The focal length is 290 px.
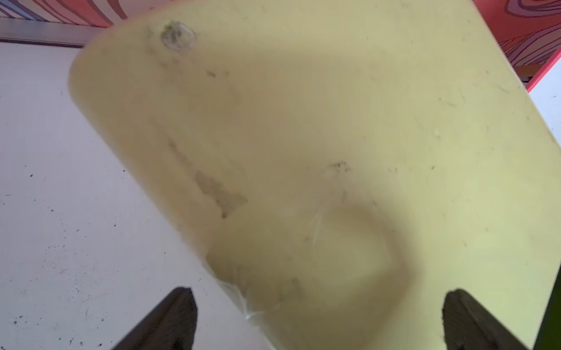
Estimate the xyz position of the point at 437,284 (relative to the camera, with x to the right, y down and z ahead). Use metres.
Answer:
(0.062, 0.041, 0.109)

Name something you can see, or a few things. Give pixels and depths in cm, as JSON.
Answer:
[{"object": "chest", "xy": [336, 136], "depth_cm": 10.3}]

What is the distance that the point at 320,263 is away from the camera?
9.6cm

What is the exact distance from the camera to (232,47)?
3.80 inches

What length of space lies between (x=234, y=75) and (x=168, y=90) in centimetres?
2.0

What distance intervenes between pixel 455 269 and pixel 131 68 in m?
0.14

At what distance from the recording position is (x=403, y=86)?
0.381ft

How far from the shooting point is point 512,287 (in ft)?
0.40

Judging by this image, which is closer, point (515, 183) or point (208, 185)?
point (208, 185)

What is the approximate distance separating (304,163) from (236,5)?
0.06 metres

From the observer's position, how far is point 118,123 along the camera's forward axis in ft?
0.28

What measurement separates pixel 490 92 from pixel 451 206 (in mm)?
71

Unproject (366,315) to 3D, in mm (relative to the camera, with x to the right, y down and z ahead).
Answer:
(30, 45, 99)

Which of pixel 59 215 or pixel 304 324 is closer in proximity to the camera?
pixel 304 324

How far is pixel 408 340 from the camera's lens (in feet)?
0.34

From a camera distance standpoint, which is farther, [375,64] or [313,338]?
[375,64]

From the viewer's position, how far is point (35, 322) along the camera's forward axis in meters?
0.27

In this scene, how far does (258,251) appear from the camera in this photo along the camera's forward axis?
3.56 inches
